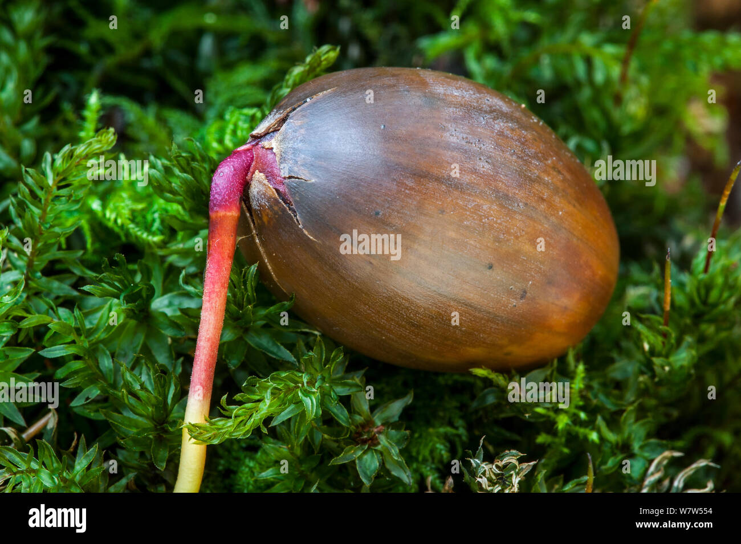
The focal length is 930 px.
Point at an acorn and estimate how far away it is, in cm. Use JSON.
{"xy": [410, 225], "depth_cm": 5.6}
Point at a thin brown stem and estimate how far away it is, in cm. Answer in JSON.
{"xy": [667, 289], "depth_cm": 6.5}
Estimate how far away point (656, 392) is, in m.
0.07
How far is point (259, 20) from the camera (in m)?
0.09
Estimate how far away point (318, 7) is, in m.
0.09
